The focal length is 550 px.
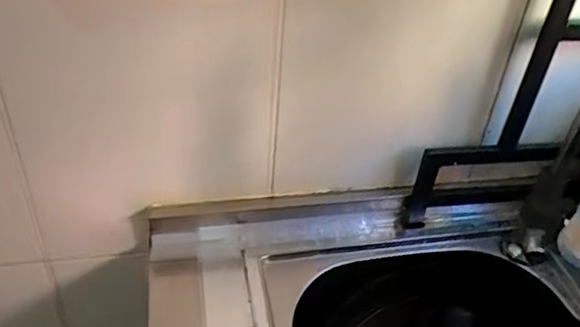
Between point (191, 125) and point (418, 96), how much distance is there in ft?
0.837

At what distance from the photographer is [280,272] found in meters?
0.618

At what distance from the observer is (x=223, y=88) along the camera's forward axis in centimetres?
53.8

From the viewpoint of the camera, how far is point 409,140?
638 mm

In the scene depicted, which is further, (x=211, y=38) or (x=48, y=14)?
(x=211, y=38)

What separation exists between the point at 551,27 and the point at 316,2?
0.234 metres

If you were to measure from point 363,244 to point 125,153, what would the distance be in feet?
0.937

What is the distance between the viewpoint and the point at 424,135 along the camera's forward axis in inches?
25.12

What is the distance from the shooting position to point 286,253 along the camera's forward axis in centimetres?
63.3

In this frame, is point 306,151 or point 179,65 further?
point 306,151

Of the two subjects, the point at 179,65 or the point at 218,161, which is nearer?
the point at 179,65

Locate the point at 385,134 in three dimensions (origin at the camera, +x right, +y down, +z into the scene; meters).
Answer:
(0.111, -0.034, 0.637)

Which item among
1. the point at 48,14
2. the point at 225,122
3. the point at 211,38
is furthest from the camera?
the point at 225,122

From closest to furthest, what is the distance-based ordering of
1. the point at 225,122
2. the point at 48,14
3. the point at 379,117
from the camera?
the point at 48,14
the point at 225,122
the point at 379,117

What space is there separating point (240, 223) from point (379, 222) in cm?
16.9

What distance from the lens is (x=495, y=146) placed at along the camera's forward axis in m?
0.616

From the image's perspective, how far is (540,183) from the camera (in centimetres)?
59.7

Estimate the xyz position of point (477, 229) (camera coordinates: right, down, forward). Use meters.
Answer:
(0.229, 0.080, 0.672)

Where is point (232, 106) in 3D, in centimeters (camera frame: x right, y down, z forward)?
(-5.8, -5.7, 55.7)

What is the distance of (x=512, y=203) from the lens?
0.685 meters

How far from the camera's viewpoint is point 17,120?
522 mm

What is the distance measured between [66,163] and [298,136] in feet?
0.784

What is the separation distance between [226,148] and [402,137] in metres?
0.205
